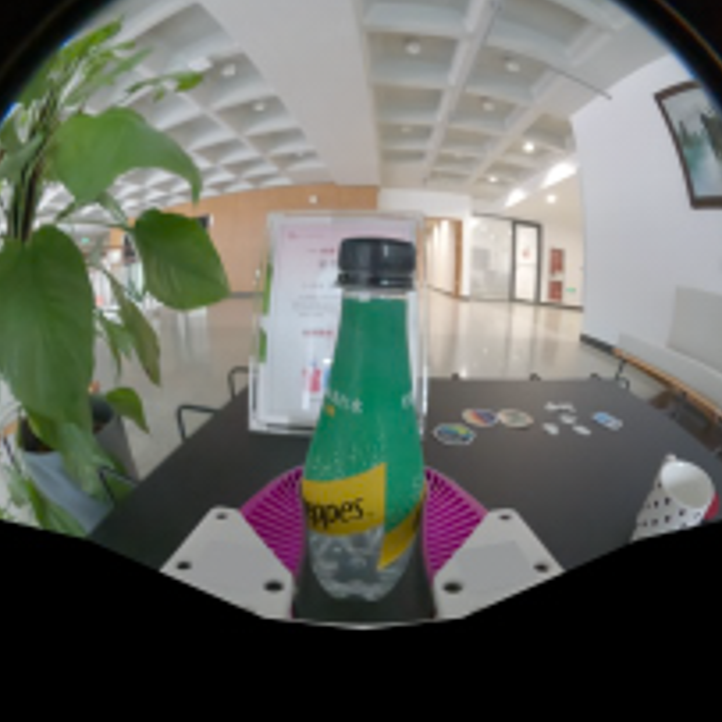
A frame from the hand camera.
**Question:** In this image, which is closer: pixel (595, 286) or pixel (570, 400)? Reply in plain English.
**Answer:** Of the two, pixel (595, 286) and pixel (570, 400), the one nearest the camera is pixel (570, 400).

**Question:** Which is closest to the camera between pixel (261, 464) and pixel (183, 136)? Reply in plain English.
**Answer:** In the depth comparison of pixel (261, 464) and pixel (183, 136), the closer one is pixel (261, 464).

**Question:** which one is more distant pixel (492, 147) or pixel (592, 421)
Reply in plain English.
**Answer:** Ranking pixel (492, 147) and pixel (592, 421) by depth, the farther comes out as pixel (492, 147).

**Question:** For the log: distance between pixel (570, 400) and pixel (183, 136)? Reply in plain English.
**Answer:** Taking depth into account, pixel (570, 400) and pixel (183, 136) are 5.91 meters apart.

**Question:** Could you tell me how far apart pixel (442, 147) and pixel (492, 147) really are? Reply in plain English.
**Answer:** A string stretched from pixel (442, 147) to pixel (492, 147) would measure 0.95 meters.

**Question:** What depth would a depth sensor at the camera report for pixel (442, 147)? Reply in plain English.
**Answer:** The distance from the camera to pixel (442, 147) comes out to 4.50 meters.

